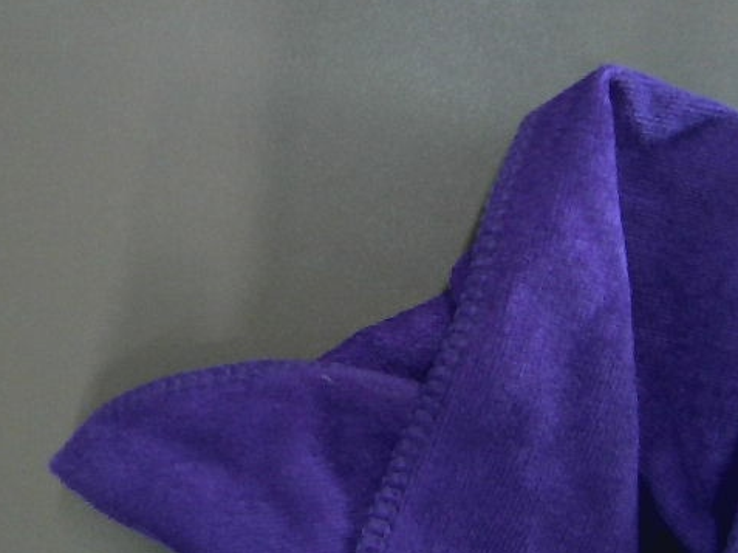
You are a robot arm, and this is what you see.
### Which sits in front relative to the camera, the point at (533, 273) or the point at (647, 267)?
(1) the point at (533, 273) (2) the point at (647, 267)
1

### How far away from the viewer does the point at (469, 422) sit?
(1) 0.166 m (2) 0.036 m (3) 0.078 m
1

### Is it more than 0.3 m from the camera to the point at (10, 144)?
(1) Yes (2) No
2

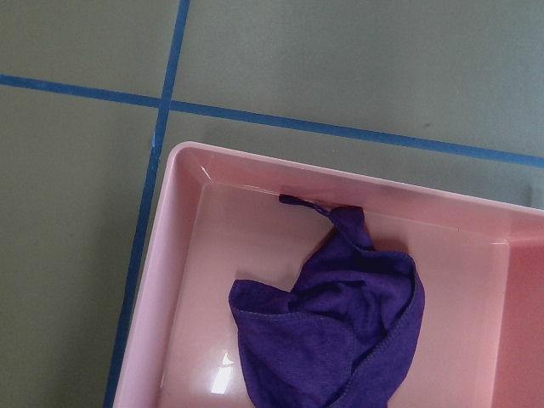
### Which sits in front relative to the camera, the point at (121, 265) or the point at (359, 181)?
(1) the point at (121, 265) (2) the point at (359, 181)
2

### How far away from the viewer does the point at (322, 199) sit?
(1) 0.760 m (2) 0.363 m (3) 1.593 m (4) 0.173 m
2

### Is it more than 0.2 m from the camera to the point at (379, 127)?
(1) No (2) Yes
2

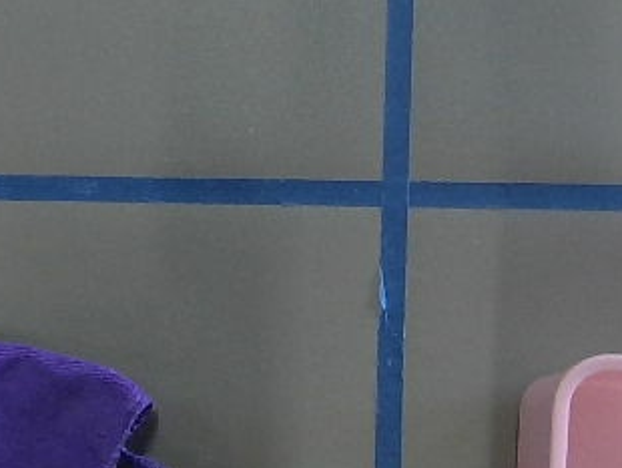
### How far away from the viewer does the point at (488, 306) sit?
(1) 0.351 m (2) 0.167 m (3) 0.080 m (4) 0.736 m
1

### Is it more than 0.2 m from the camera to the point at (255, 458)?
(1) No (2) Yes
2

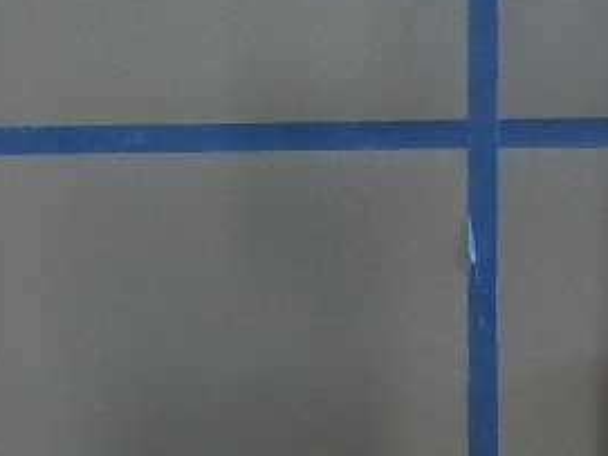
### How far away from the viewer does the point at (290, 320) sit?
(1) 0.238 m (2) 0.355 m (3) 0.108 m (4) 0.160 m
2

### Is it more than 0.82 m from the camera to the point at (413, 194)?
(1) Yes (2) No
2

